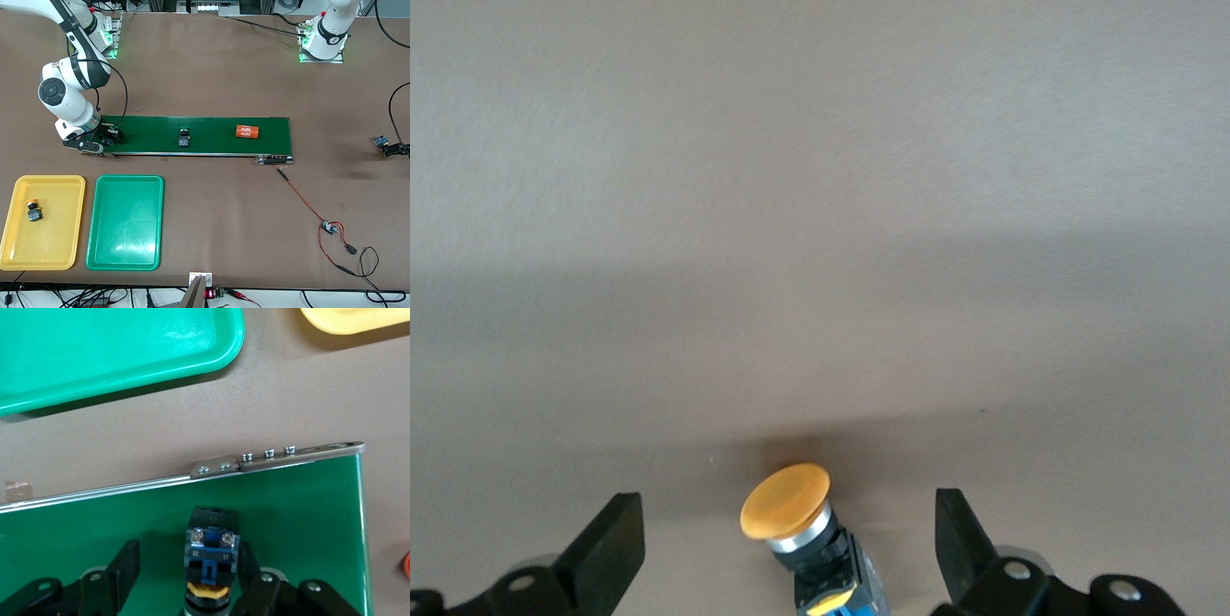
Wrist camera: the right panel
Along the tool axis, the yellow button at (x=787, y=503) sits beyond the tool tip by 0.03 m.
